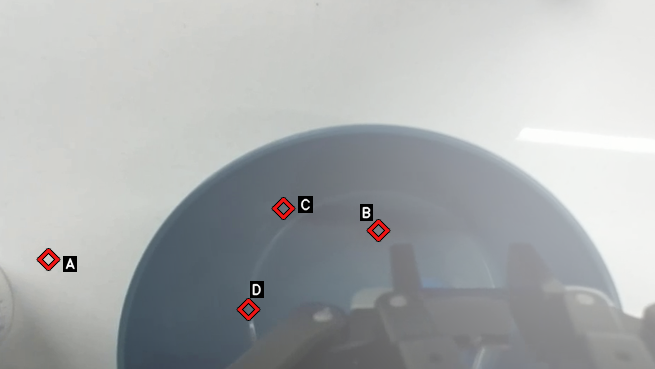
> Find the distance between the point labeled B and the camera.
Somewhere near 0.229m.
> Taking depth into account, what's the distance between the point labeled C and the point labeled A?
approx 0.120m
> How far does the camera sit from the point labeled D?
That's 0.237m.
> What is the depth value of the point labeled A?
The camera is 0.253m from the point labeled A.
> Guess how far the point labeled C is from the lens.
The point labeled C sits about 0.218m away.
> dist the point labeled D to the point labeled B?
I'd say 0.070m.
